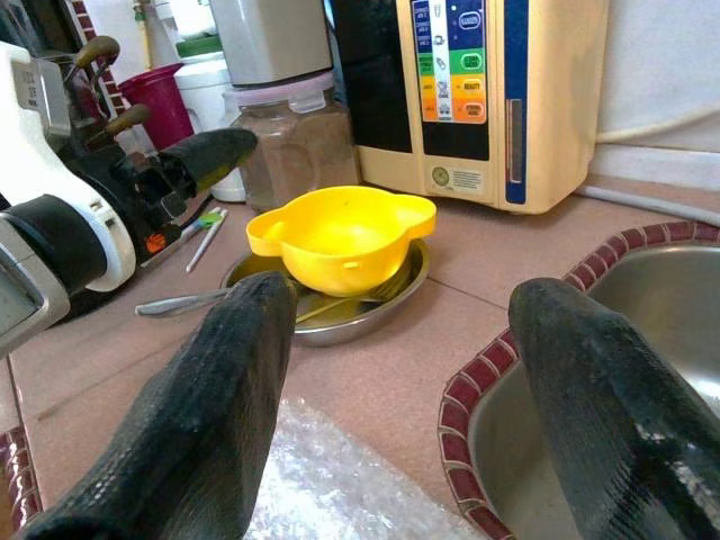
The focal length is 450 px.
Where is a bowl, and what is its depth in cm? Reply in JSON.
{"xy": [341, 239], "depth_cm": 38.8}
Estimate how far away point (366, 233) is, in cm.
38.5
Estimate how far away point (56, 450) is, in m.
0.274
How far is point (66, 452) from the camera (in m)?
0.271
